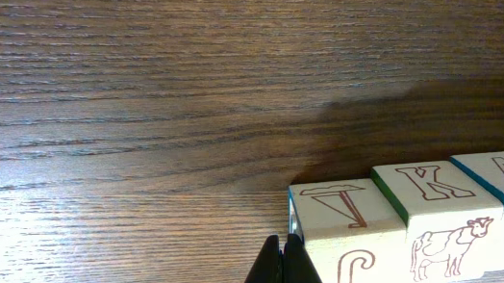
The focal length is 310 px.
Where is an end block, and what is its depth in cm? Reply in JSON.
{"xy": [348, 231], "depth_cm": 8.9}
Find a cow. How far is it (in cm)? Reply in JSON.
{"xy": [435, 218], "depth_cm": 9.0}
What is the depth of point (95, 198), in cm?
10.4
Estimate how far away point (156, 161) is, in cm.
10.2
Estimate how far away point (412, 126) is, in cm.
11.4
